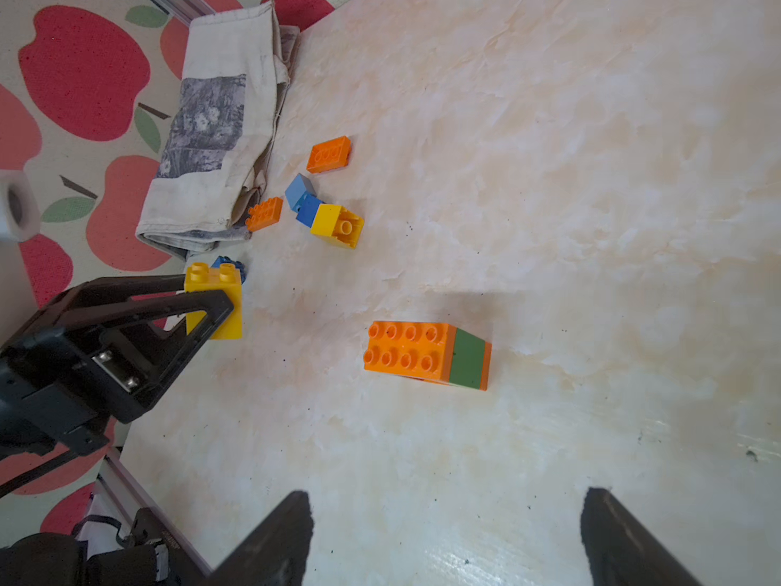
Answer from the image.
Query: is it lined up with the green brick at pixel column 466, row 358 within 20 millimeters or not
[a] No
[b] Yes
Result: a
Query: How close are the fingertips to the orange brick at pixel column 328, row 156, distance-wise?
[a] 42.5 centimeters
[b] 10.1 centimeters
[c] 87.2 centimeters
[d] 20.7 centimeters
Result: a
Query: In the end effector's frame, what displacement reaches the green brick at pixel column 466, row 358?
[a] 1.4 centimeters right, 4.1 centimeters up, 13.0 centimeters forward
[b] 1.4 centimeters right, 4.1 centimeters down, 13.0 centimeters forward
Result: b
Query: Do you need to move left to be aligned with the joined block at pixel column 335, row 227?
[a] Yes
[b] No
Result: a
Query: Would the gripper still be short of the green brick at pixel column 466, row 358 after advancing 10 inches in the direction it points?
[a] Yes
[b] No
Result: b
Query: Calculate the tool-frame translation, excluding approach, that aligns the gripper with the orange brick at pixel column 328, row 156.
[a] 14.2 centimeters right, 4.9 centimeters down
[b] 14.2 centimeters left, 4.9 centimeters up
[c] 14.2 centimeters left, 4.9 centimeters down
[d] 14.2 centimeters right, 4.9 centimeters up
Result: b
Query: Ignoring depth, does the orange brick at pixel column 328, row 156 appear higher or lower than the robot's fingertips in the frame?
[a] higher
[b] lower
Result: a
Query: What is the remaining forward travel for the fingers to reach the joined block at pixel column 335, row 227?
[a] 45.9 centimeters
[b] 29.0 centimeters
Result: b
